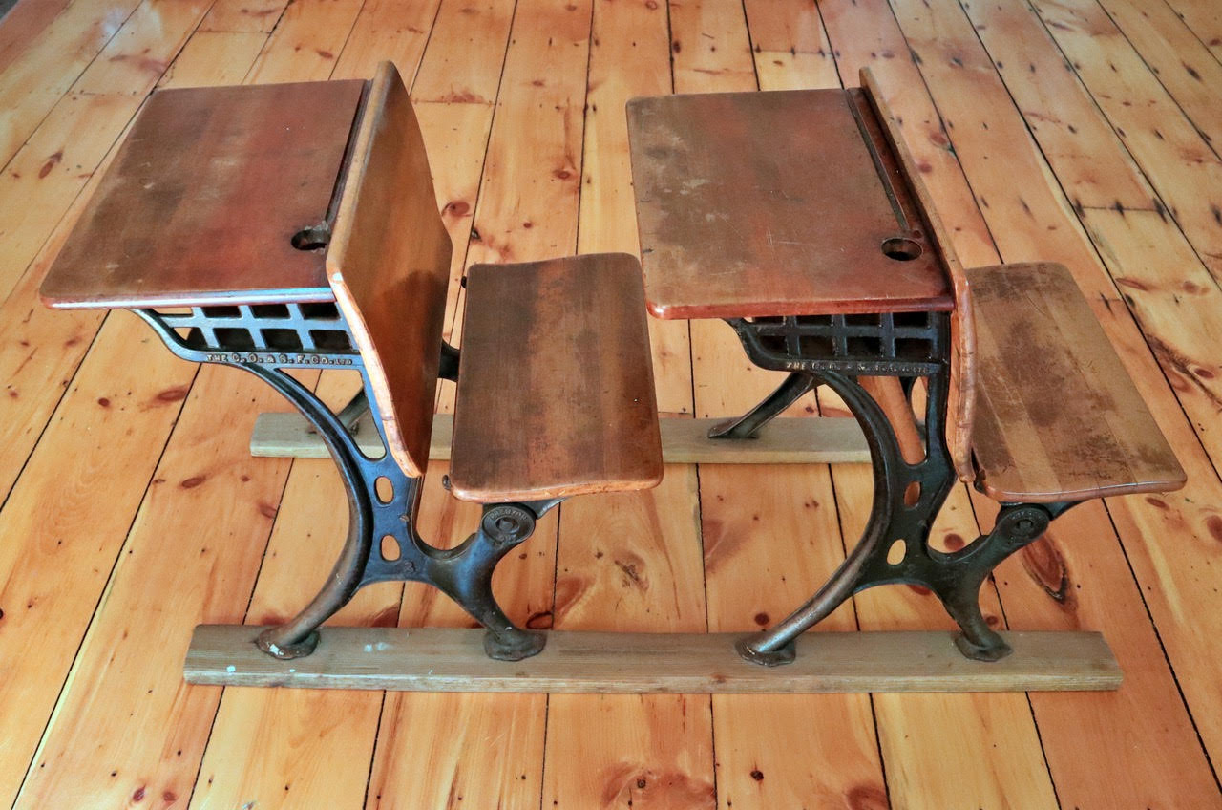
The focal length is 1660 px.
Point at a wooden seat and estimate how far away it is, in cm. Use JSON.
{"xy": [555, 383], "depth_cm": 218.1}
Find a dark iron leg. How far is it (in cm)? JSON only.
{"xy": [361, 478], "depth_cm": 217.2}
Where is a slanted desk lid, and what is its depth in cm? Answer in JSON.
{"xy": [212, 200], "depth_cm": 204.0}
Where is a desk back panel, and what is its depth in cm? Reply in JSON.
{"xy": [392, 268], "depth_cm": 203.8}
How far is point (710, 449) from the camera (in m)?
2.666
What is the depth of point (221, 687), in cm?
234.6
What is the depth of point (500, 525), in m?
2.146
